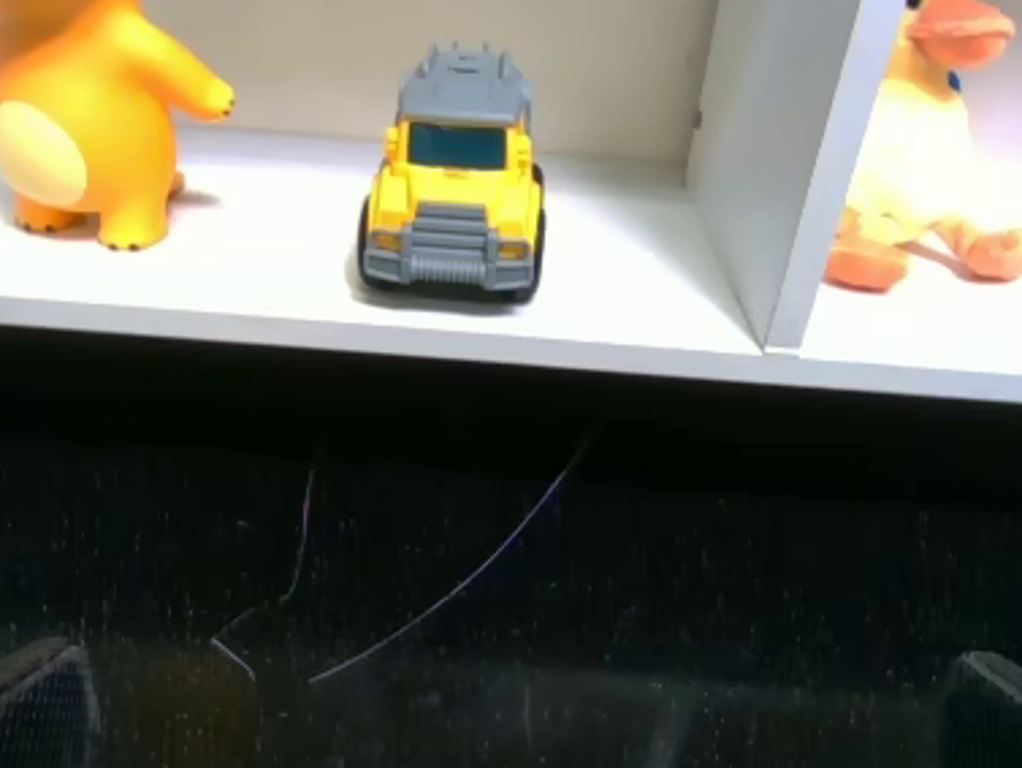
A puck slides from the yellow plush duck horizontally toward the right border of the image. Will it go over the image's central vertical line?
No.
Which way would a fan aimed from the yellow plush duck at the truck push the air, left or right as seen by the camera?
Left.
